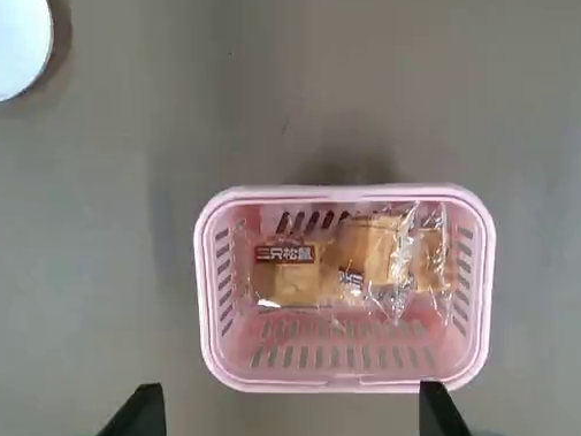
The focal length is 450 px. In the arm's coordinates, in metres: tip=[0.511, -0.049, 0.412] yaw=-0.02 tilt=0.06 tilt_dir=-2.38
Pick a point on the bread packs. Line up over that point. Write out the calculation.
Bread packs: pixel (342, 261)
Spot straight below the gripper: (328, 222)
Error right in the image ≈ 0.018 m
Error up in the image ≈ -0.030 m
Image right, in the arm's axes = (cos(yaw), sin(yaw)) = (cos(-0.02), sin(-0.02)) = (1.000, -0.020)
Image up, in the arm's axes = (-sin(yaw), cos(yaw)) = (0.020, 1.000)
Move = error right × image right + error up × image up = 0.018 × (1.000, -0.020) + (-0.030) × (0.020, 1.000) = (0.017, -0.030) m
New position = tip + move = (0.511, -0.049) + (0.017, -0.030) = (0.528, -0.079) m
Distance to move = √(0.017² + (-0.030)²) = 0.034 m
Lined up before moving (within 0.02 m)? 0.034 ≥ 0.02, so no
